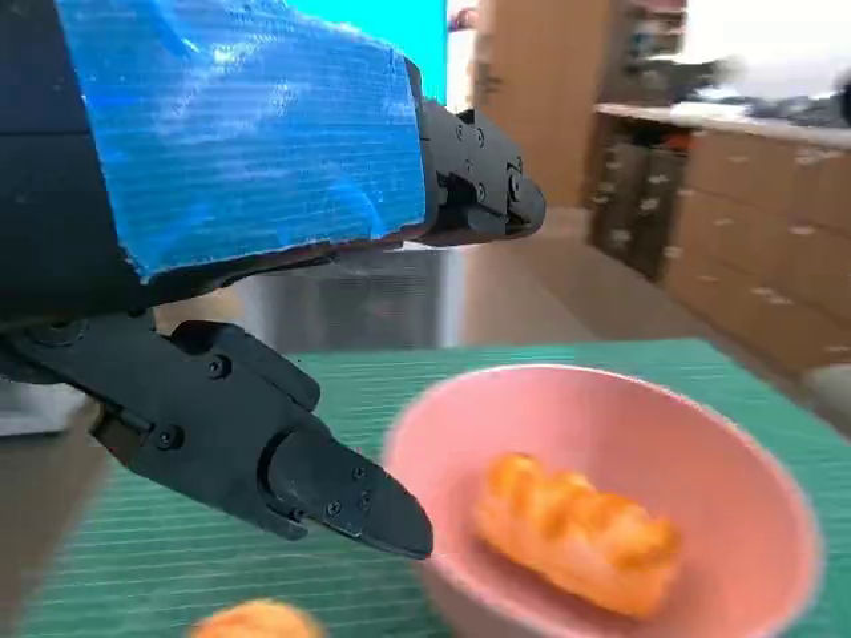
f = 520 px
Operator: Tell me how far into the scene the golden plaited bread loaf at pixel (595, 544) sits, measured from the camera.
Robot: 10.1 in
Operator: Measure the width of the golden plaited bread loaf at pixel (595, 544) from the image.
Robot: 2.1 in
